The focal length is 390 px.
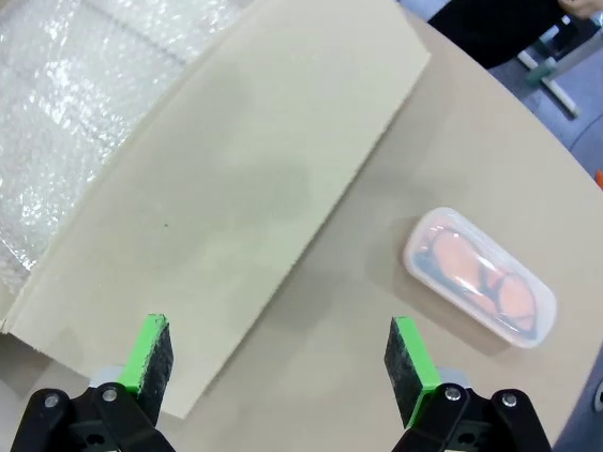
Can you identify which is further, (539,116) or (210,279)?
(539,116)

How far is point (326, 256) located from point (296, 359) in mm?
82

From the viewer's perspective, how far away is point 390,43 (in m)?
0.272

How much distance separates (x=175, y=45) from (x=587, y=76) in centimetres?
213.0

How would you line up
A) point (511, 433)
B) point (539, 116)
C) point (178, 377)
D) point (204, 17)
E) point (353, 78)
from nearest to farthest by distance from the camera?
1. point (511, 433)
2. point (178, 377)
3. point (353, 78)
4. point (204, 17)
5. point (539, 116)

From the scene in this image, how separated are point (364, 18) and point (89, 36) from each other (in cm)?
23.9

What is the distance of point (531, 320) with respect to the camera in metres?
0.318

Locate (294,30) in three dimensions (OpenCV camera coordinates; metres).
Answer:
(-0.004, -0.124, 0.225)

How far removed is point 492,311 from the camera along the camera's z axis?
31.4 centimetres

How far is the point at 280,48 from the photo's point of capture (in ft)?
0.729

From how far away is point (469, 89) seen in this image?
342 millimetres

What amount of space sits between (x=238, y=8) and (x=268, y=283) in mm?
241

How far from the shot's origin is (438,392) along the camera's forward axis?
93 mm

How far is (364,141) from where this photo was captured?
10.55 inches

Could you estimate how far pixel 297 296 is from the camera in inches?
11.37

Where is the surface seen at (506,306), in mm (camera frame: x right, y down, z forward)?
(188, 74, 318)

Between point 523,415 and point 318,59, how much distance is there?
0.227 meters

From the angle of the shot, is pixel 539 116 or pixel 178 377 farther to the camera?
pixel 539 116

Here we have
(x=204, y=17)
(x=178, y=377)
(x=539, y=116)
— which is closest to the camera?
(x=178, y=377)

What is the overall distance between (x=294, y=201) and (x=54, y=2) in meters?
0.315

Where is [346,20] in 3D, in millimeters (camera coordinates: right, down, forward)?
(32, -144, 246)

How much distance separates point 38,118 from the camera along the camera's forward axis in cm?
26.7
